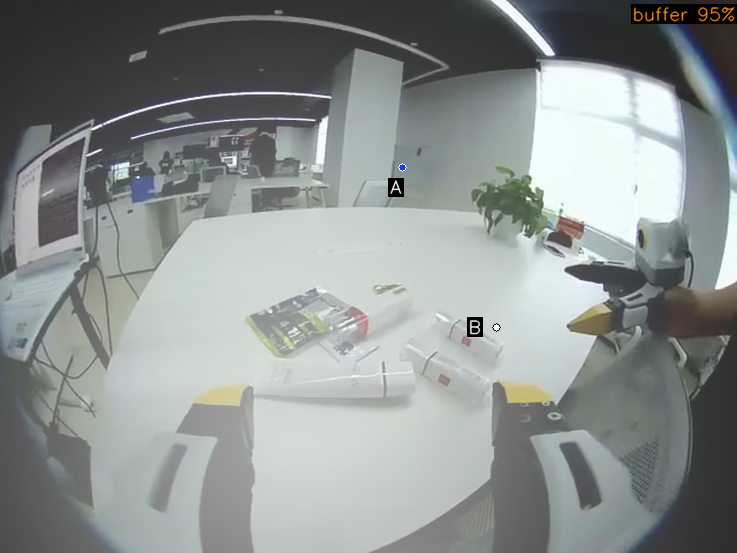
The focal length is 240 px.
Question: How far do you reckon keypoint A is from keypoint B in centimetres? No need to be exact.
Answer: About 383 cm.

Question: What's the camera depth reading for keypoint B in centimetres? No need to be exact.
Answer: About 40 cm.

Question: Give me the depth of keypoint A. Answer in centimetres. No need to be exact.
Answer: About 373 cm.

